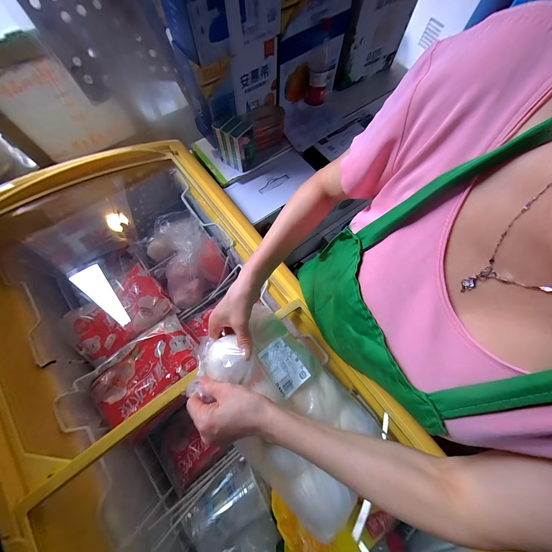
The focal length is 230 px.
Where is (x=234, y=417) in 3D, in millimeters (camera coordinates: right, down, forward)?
(-50, 171, 282)

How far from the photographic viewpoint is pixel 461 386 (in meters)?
0.187

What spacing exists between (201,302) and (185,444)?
14.32 inches

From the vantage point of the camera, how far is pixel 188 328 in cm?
65.3

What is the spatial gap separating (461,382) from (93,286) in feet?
5.702

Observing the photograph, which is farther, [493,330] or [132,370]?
[132,370]

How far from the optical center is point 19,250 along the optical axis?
25.43 inches

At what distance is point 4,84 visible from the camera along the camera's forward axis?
59.1 centimetres

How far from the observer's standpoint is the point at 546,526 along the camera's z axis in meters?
0.179

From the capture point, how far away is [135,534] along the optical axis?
1.375 ft

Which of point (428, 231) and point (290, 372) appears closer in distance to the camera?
point (428, 231)

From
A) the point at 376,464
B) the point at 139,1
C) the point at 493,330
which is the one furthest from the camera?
the point at 139,1

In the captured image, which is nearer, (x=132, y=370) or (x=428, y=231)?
(x=428, y=231)

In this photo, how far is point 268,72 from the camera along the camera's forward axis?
2.194 ft

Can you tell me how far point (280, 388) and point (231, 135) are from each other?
0.627 metres

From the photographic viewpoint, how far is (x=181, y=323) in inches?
25.59

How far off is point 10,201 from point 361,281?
771mm

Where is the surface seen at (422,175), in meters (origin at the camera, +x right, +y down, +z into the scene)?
(0.124, -0.085, 0.198)

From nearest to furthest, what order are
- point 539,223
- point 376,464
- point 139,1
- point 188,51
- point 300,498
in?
1. point 539,223
2. point 376,464
3. point 300,498
4. point 139,1
5. point 188,51

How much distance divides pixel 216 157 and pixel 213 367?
0.646 metres

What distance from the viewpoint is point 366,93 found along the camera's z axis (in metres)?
1.008

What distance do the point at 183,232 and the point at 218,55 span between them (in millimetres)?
412

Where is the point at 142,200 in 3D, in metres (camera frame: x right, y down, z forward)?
(-0.462, -0.262, 0.809)
